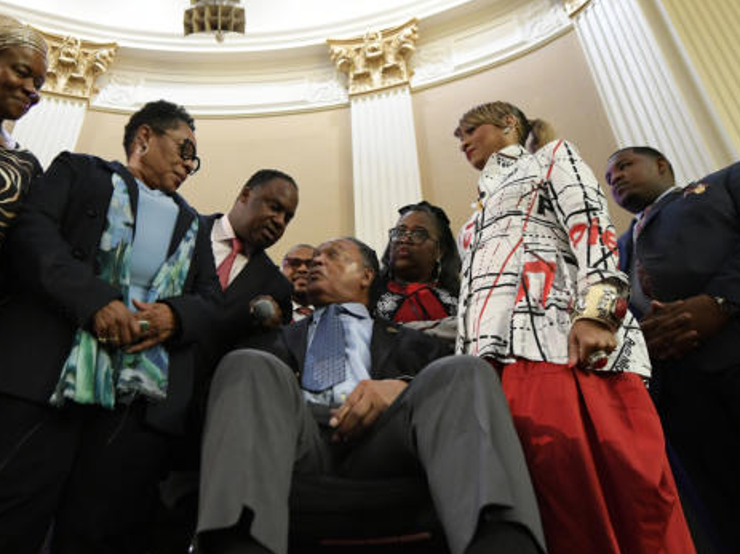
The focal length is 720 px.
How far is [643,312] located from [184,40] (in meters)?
5.98

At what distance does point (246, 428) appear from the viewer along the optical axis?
4.08ft

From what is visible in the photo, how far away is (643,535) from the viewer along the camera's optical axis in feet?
4.89

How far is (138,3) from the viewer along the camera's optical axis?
298 inches

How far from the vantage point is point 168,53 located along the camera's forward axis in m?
6.88

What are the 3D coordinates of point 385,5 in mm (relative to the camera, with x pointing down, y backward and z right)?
(-2776, -7470, 127)

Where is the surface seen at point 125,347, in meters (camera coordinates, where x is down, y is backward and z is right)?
(0.15, -1.44, -0.51)

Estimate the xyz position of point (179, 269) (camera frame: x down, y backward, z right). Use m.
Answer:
(-0.02, -1.70, -0.46)

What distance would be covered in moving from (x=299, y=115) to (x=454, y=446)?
5747 mm

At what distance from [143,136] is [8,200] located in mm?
445

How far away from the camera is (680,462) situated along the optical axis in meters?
2.10

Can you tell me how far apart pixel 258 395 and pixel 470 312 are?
0.68 meters

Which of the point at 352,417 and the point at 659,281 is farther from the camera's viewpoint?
the point at 659,281

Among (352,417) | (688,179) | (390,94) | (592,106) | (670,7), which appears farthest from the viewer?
(390,94)

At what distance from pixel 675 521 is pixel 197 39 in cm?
665

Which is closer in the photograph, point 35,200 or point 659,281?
point 35,200

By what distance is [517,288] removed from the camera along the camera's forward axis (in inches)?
69.4

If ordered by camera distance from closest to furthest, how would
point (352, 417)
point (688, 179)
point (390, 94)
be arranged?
point (352, 417) → point (688, 179) → point (390, 94)

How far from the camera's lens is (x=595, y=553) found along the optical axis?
1.47 metres

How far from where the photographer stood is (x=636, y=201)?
249cm

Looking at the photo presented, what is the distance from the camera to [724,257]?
2149 mm

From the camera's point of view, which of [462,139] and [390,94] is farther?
[390,94]

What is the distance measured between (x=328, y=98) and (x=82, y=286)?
18.5ft
